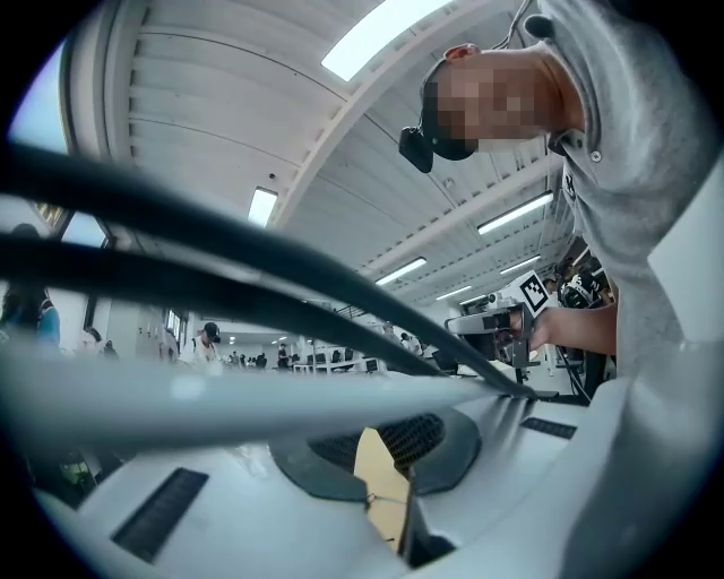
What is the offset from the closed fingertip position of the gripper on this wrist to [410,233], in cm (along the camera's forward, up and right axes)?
(254.9, 92.1, 71.9)

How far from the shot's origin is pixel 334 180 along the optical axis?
1.592m

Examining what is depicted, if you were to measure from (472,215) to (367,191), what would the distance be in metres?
1.530

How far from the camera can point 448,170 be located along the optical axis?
158.4 centimetres

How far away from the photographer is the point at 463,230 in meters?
2.649

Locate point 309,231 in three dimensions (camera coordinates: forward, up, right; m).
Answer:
(2.266, 0.781, -0.786)

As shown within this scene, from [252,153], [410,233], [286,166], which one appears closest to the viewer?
[252,153]

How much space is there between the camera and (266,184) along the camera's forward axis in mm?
1447

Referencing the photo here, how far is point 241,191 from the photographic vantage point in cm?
142.8

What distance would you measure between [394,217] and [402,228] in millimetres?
312

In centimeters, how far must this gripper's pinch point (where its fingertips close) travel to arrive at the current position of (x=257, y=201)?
167.2

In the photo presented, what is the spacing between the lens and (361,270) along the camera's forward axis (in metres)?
3.569

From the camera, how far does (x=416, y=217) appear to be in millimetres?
2317

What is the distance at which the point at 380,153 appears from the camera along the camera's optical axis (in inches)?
53.94

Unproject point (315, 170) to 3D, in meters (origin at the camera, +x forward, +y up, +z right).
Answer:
(1.255, 0.994, -0.428)

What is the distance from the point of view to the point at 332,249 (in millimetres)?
2771

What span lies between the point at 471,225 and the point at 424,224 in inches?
35.24

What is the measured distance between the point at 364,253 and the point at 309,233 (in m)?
1.106

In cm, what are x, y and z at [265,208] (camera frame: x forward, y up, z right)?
(133.5, 70.8, -90.5)

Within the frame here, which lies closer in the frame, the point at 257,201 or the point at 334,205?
the point at 257,201

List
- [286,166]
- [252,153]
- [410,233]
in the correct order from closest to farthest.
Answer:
[252,153]
[286,166]
[410,233]

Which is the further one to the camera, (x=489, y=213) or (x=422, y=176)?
(x=489, y=213)

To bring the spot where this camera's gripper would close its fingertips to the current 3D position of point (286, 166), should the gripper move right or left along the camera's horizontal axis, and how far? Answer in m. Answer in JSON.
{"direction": "left", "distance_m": 0.748}

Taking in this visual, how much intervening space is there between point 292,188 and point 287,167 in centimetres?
20.3

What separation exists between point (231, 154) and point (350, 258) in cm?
236.3
